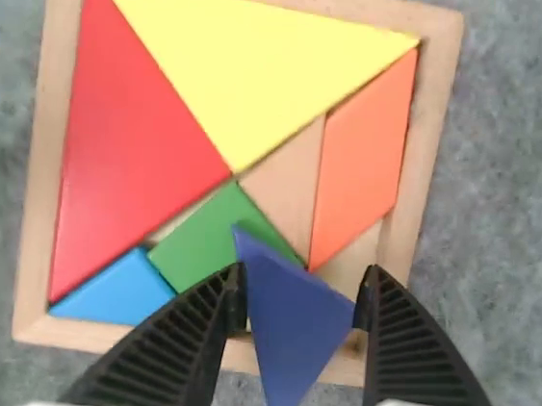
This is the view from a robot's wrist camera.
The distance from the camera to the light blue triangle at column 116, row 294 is 5.4 inches.
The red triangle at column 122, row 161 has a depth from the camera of 5.3 inches.
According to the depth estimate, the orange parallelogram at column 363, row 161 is 5.5 inches from the camera.
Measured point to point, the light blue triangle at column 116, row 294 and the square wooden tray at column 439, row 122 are 4.6 inches apart.
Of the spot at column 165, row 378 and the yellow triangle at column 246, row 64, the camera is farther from the yellow triangle at column 246, row 64.
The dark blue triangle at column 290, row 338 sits 5.1 inches from the camera.
